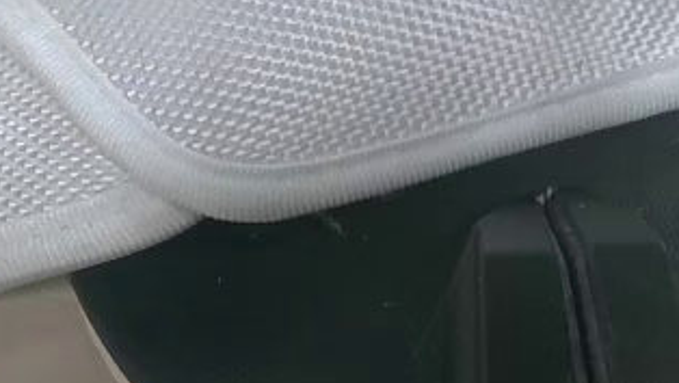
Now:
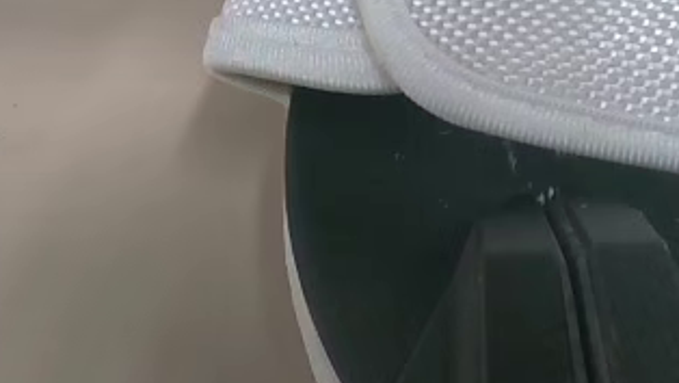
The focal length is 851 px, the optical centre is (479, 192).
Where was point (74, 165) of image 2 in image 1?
hidden
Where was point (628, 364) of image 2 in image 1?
on the gripper
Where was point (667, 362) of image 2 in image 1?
on the gripper
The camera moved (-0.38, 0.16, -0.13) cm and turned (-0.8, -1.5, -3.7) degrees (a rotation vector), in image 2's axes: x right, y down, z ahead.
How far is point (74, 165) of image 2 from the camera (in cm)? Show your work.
Same point in image 1: hidden, so can't triangulate
Estimated depth: about 15.0 cm
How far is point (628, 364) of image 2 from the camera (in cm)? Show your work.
Same point in image 1: it moves with the camera, so can't triangulate
Estimated depth: about 6.2 cm
